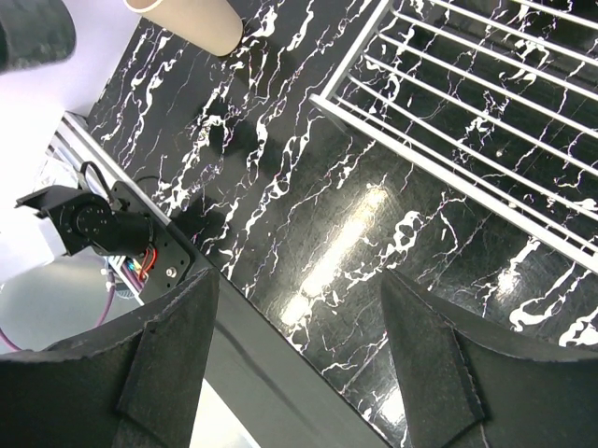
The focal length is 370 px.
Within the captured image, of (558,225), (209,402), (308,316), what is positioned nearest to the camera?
(558,225)

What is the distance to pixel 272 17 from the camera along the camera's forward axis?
1.514 ft

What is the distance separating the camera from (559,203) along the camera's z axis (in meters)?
0.31

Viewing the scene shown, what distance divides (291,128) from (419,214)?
18.2 cm

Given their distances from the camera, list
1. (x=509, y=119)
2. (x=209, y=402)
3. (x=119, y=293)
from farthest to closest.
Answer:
(x=119, y=293), (x=209, y=402), (x=509, y=119)

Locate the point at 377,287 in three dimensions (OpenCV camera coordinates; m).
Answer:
(0.078, 0.062, 0.380)

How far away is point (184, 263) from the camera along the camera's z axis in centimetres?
49.0

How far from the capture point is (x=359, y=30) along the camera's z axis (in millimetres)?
408

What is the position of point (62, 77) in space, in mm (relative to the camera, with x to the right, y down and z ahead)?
(-402, -252, 604)

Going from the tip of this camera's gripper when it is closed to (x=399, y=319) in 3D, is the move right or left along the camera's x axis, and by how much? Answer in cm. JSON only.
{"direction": "right", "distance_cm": 3.3}

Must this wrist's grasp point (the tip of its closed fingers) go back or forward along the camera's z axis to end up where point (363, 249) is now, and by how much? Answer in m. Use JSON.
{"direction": "forward", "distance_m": 0.241}

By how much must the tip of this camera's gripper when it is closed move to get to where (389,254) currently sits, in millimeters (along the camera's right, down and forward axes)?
(91, 8, 228)

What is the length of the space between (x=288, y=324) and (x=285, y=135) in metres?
0.22

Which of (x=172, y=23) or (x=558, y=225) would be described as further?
(x=172, y=23)

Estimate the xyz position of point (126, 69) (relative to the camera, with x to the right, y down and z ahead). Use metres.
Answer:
(-0.283, -0.255, 0.583)

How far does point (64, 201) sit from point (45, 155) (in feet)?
1.18

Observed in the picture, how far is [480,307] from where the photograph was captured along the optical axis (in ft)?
1.10

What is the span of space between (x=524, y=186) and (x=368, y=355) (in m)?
0.22

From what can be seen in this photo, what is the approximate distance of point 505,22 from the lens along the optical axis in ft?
1.12

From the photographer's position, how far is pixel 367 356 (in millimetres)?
380

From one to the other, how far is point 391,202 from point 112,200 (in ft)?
1.38

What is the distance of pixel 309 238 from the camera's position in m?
0.42

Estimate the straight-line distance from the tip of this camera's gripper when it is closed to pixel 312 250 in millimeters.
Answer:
268

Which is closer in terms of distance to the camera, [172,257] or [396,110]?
[396,110]

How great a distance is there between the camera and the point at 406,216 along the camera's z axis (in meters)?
0.37

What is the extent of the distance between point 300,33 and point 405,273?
1.019ft

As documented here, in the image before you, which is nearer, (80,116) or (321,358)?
(321,358)
